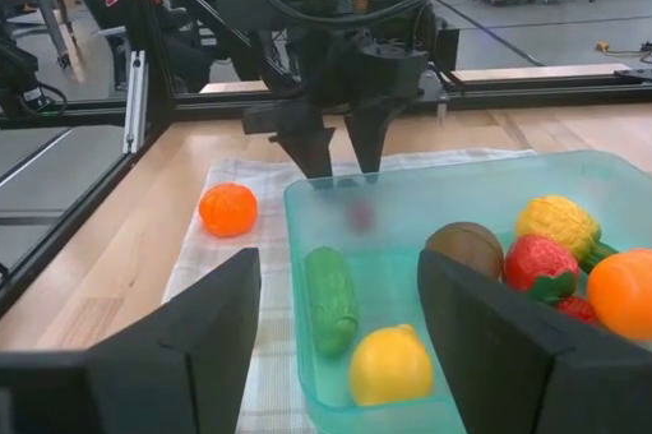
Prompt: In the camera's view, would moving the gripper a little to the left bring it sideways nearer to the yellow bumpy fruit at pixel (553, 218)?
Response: No

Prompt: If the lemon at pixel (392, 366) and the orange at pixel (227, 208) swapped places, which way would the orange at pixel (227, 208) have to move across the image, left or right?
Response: Right

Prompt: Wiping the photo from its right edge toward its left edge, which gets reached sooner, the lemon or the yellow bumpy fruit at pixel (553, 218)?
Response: The yellow bumpy fruit

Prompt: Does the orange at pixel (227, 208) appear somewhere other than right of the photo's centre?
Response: Yes

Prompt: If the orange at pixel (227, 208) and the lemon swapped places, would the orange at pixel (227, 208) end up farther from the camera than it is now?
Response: No

